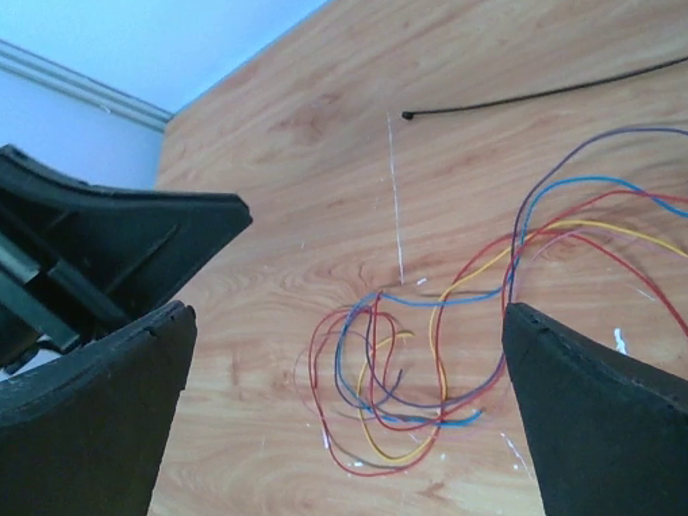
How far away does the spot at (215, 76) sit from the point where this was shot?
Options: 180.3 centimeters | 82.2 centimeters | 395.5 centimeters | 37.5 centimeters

82.2 centimeters

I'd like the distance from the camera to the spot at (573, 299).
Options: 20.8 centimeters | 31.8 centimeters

31.8 centimeters

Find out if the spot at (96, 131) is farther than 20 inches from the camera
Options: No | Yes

Yes

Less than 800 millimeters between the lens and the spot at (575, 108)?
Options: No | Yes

Yes

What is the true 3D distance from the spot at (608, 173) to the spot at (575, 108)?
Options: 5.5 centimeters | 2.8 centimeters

5.5 centimeters

